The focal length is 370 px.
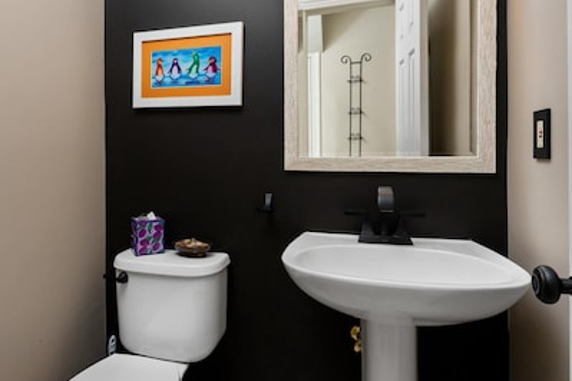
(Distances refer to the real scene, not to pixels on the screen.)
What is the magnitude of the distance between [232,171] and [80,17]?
84 centimetres

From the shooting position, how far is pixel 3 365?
104 centimetres

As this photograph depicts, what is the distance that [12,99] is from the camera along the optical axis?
1.01 meters

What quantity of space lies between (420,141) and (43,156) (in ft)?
4.13

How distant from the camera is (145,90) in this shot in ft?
4.65

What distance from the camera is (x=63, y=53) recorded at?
1207 millimetres

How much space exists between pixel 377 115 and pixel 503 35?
42 cm

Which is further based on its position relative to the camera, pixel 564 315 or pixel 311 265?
pixel 311 265

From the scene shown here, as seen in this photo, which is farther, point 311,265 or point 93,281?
point 93,281

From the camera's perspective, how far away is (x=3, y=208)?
1008mm

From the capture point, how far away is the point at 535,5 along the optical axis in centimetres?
106

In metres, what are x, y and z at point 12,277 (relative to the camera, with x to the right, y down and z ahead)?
(-0.85, 0.27, 1.06)

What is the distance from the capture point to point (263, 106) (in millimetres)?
1370

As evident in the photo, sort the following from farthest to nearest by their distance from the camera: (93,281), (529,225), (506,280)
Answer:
(93,281)
(529,225)
(506,280)

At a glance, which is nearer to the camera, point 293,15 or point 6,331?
point 6,331

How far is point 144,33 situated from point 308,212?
96 centimetres

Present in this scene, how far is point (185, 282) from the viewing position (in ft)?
4.15

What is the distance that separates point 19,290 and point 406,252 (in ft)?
3.97

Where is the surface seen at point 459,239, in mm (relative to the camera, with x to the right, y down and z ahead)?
(527, 147, 1325)

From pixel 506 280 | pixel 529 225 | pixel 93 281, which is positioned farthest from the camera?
pixel 93 281

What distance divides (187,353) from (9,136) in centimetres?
91

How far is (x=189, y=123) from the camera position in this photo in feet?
4.66

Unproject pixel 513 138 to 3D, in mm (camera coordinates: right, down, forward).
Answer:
(650, -163, 1236)
